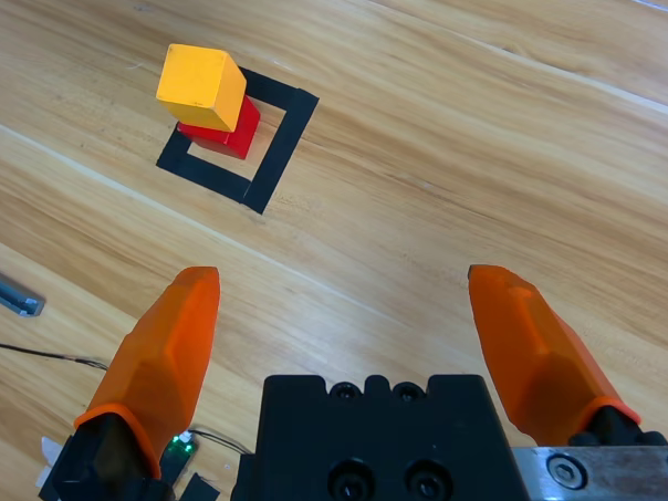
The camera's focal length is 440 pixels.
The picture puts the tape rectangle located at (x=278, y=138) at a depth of 34.3 cm.
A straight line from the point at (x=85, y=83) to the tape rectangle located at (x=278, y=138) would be 18.3 cm long.
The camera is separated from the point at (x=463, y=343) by 31.1 cm.
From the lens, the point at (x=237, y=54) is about 35.5 cm away.
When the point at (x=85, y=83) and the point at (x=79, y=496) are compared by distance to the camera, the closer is the point at (x=79, y=496).
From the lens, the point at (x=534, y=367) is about 10.5 cm away.
